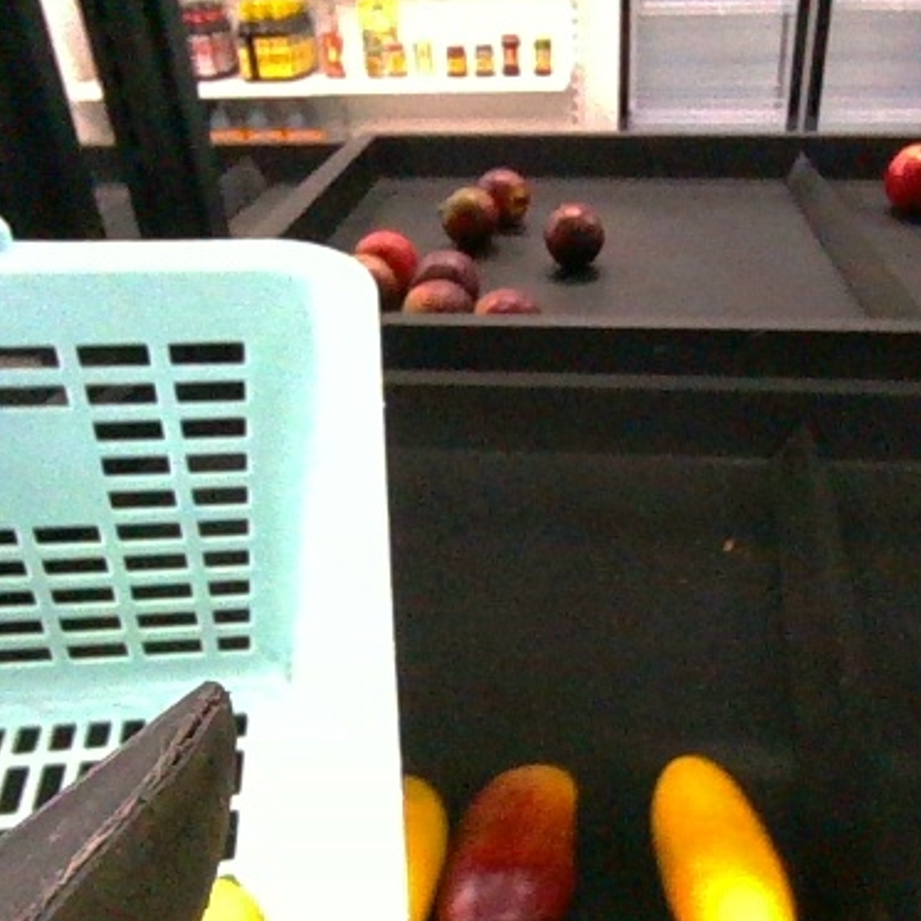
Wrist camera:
Q1. fingertips to the red-skinned fruit at (509, 867), forward component along the tool axis only, in centimeters?
A1. 24.5

Q2. fingertips to the mango at (727, 872), forward component along the tool axis only, in centimeters?
A2. 25.1

Q3. fingertips to the basket at (65, 346), forward component along the tool axis only, in centimeters?
A3. 23.5

Q4. What lateral correction lines the TCP up with the mango at (727, 872), in centimeters?
A4. right 7.5

Q5. Does reaching the basket at (65, 346) mean moving the hand left or right?
A5. left

Q6. quick check: the red-skinned fruit at (509, 867) left or right of the tool tip
A6. left

